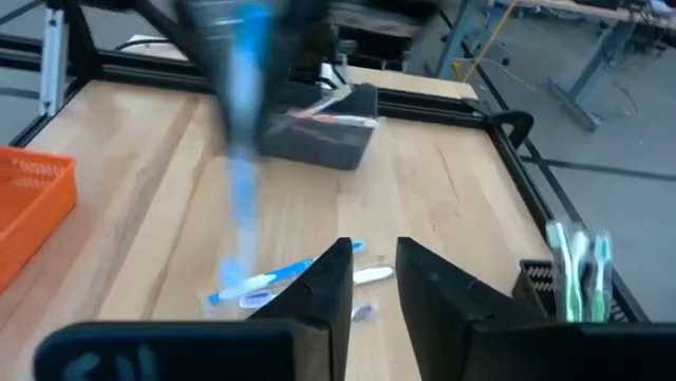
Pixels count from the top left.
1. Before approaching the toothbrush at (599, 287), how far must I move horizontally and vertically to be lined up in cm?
Pointing the fingers straight at the toothbrush at (599, 287) calls for a shift of 28.0 cm to the right and 17.6 cm down.
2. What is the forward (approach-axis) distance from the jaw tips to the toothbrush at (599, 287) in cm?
The approach-axis offset between the TCP and the toothbrush at (599, 287) is 22.1 cm.
